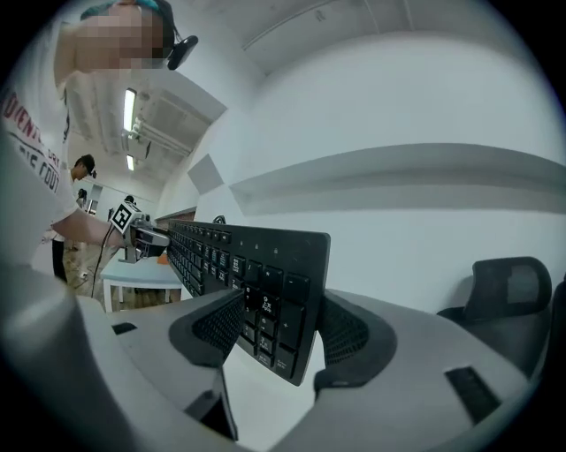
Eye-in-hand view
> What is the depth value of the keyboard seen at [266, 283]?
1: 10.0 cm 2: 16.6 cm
1: 10.0 cm
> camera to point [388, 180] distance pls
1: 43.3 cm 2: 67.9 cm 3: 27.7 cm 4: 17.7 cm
1: 43.3 cm
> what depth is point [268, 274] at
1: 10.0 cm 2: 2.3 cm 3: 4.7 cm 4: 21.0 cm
1: 10.0 cm
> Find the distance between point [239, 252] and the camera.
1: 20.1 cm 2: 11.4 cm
2: 11.4 cm
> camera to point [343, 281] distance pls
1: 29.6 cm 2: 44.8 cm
2: 44.8 cm
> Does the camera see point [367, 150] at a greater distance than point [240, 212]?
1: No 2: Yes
1: No
